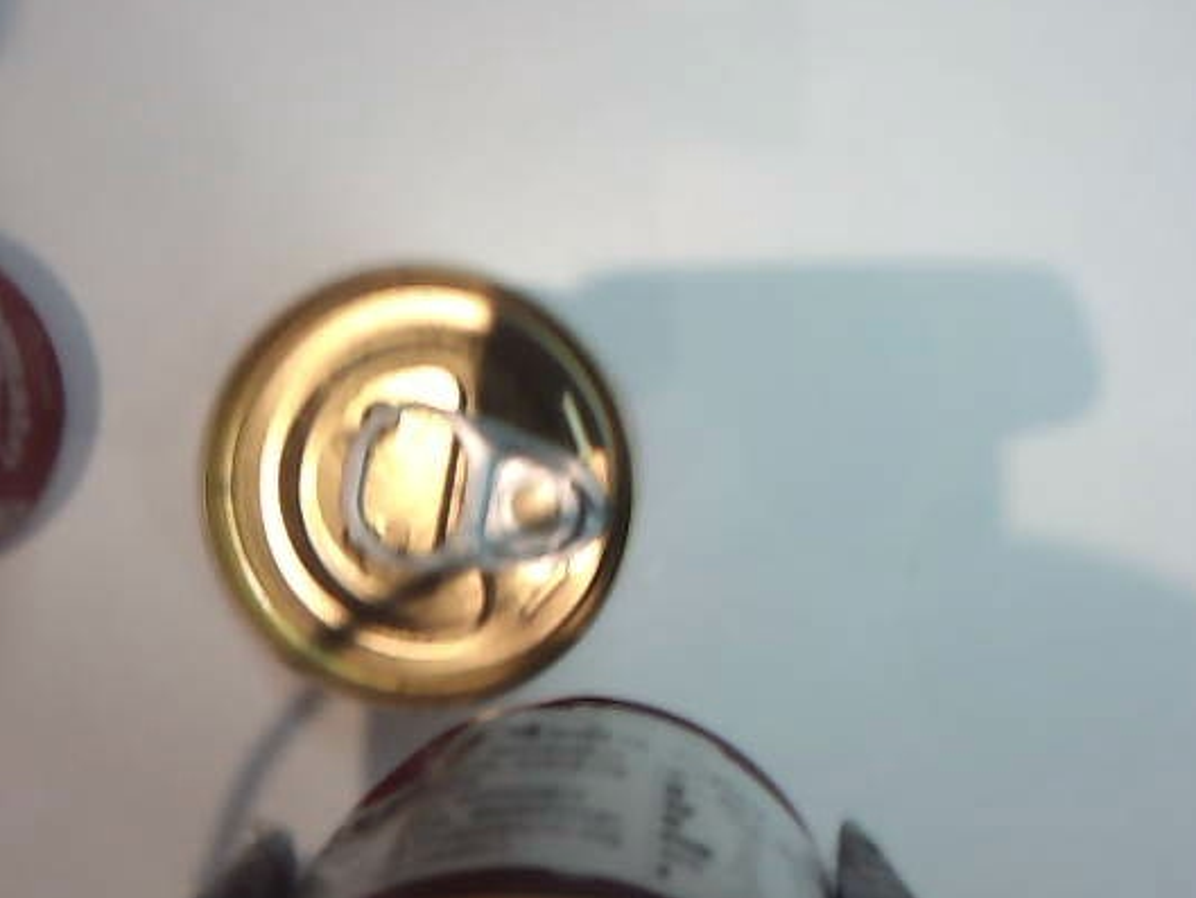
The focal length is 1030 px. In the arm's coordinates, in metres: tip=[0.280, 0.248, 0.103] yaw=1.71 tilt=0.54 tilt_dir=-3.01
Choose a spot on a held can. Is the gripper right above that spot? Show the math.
Held can: at (557, 831)
Spot straight below the gripper: (565, 842)
Gap right in the picture ≈ 0.001 m
Gap up in the picture ≈ 0.009 m
Picture right, in the arm's axes = (cos(yaw), sin(yaw)) = (cos(1.71), sin(1.71)) = (-0.139, 0.990)
Picture up, in the arm's axes = (-sin(yaw), cos(yaw)) = (-0.990, -0.139)
Move = gap right · picture right + gap up · picture up = 0.001 · (-0.139, 0.990) + 0.009 · (-0.990, -0.139) = (-0.009, 0.000) m
Goal = tip + move = (0.280, 0.248) + (-0.009, 0.000) = (0.271, 0.248) m
Distance to move = √((-0.009)² + 0.000²) = 0.009 m
Lined up (within 0.02 m)? 0.009 < 0.02, so yes
